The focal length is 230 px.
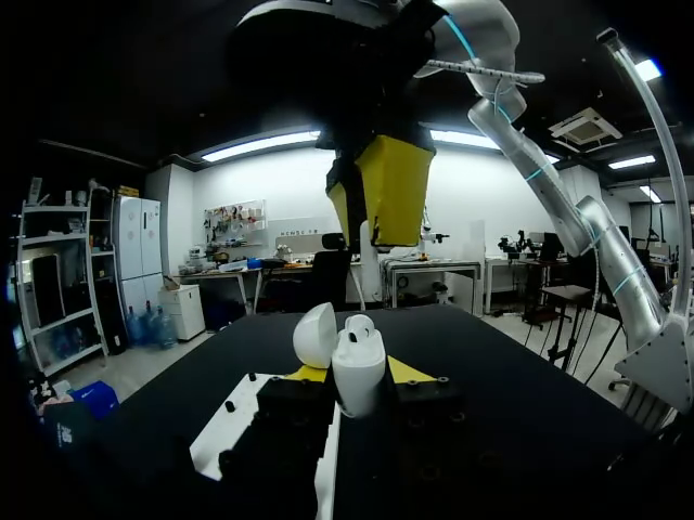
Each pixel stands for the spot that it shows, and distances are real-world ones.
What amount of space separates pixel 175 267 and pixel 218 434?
3.65 metres

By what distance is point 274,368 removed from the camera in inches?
13.77

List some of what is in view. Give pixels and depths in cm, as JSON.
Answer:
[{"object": "earbud case", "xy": [360, 379], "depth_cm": 9.7}]

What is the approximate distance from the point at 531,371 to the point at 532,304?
292.0cm

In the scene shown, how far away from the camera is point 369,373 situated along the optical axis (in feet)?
0.32

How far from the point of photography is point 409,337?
0.48 m

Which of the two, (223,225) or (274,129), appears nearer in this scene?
(274,129)

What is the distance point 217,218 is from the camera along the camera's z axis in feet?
9.94

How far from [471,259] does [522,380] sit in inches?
108.94

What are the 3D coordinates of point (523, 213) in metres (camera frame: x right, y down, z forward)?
(2.633, -0.970, 3.007)

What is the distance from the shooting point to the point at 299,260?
9.307 ft

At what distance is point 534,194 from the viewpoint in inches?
117.40

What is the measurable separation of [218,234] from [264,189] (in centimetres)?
103.1

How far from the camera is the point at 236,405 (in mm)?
228

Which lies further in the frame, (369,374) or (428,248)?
(428,248)

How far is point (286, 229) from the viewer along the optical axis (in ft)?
10.02

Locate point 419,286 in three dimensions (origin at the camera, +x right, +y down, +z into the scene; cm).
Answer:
(77.5, 19.0, 310.6)
